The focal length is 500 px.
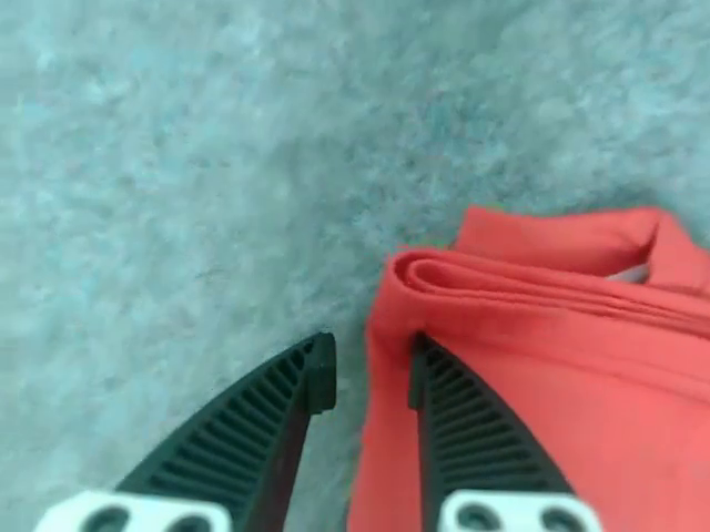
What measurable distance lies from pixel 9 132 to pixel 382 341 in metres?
0.114

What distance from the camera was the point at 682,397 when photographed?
0.433ft

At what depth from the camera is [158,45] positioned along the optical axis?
0.444 ft

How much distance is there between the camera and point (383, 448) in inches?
5.42

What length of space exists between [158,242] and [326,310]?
0.050 metres

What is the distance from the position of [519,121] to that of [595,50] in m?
0.029

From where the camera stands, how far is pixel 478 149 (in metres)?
0.141

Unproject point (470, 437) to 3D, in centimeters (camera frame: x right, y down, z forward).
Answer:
(2.0, 3.2, 9.4)

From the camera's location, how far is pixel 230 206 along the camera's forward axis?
139 millimetres

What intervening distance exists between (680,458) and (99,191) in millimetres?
173

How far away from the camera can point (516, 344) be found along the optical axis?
133 millimetres

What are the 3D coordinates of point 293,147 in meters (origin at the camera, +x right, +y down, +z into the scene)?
(-0.020, -0.033, 0.138)

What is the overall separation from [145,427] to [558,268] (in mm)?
122

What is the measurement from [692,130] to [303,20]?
0.377ft

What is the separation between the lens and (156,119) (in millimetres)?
137

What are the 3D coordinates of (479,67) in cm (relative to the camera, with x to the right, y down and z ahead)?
(3.2, -5.5, 13.9)

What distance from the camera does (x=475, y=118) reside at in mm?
140

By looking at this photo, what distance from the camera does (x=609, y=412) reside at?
0.134m
